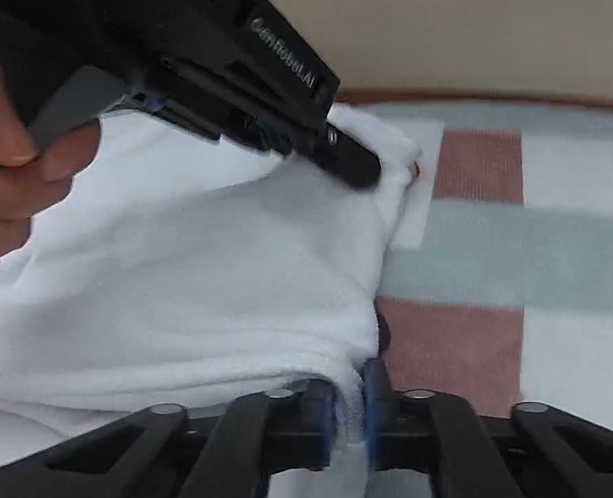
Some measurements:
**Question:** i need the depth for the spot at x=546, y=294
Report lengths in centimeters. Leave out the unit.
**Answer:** 18.8

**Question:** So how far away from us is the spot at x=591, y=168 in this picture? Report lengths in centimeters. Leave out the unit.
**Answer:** 24.1

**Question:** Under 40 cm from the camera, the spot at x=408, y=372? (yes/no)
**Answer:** yes

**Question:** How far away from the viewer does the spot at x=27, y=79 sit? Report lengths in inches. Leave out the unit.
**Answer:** 5.6

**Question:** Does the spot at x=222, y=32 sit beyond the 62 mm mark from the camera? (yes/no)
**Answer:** yes

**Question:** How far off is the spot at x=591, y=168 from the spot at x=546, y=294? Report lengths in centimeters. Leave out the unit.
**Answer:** 9.7

